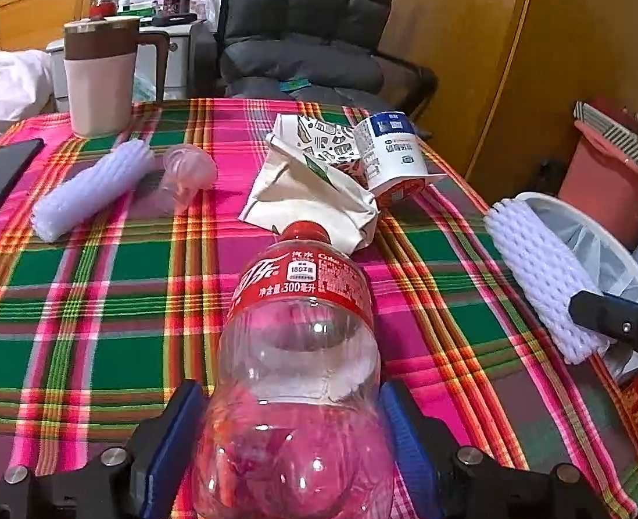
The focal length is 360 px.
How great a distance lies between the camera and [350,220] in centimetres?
22.4

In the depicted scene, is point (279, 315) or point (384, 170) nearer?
point (279, 315)

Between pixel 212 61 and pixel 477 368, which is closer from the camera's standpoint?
pixel 477 368

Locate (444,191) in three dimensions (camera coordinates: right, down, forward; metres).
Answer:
(0.128, -0.070, 0.345)

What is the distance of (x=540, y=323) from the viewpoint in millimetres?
225

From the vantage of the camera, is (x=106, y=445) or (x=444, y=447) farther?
(x=106, y=445)

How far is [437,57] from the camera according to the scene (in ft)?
2.474

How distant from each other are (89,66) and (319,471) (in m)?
0.390

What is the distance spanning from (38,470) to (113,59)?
360 millimetres

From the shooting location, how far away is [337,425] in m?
0.088

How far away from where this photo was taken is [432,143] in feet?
2.631

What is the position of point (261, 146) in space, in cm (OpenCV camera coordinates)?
(-5.7, -11.7, 35.1)

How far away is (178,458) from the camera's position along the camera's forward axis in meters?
0.078

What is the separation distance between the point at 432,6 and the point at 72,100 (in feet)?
2.895

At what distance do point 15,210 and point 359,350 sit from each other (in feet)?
0.945

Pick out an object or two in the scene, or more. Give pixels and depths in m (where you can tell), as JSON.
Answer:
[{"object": "grey padded chair", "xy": [311, 18], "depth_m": 0.750}, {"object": "small clear cup", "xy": [189, 170]}, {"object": "crumpled paper bag", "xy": [316, 187], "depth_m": 0.227}, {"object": "empty clear plastic bottle", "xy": [299, 385]}, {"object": "pink jug", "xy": [99, 77], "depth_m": 0.280}, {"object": "plaid tabletop", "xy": [55, 327], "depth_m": 0.150}]

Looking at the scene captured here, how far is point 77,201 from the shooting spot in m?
0.198

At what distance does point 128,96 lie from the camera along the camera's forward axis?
326 millimetres
